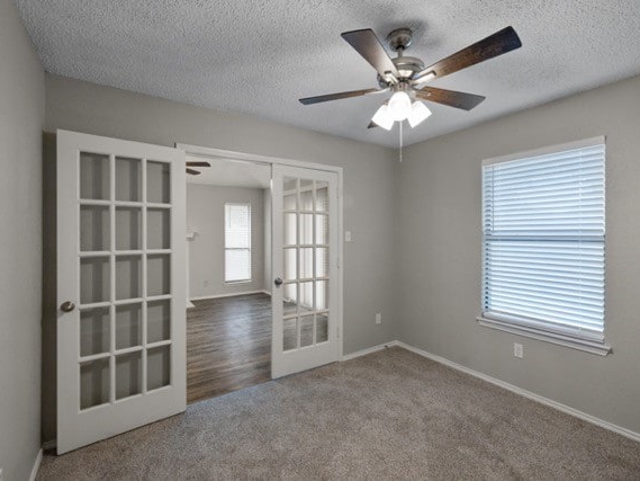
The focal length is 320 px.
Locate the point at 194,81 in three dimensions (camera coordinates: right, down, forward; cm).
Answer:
(-89, -113, 229)

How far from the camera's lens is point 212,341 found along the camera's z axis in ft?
13.8

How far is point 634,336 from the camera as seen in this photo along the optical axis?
2.14 metres

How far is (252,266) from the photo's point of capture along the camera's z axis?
24.3ft

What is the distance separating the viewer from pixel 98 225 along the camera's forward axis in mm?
2254

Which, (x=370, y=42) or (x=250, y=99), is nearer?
(x=370, y=42)

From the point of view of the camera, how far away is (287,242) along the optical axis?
126 inches

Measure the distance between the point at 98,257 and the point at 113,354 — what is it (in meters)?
0.68

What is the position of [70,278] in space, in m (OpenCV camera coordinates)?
(-1.60, 0.25, 2.10)

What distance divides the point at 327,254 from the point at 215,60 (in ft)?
6.75

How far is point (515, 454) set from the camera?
199 centimetres

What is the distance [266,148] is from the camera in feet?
9.98

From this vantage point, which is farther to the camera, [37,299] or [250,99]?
[250,99]

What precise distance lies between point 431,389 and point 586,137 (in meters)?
2.39

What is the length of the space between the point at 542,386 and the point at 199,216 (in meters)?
6.36

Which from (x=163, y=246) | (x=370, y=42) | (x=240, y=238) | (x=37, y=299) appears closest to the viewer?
(x=370, y=42)

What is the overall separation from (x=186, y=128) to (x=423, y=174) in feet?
8.16

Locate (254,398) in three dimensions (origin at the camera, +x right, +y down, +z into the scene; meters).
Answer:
(-0.56, 1.36, 2.77)

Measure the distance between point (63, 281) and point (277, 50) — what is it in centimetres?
196

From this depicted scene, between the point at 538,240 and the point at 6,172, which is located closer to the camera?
the point at 6,172

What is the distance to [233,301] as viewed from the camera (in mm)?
6567

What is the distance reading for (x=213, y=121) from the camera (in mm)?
2774

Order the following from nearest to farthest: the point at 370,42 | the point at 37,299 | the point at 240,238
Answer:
the point at 370,42
the point at 37,299
the point at 240,238
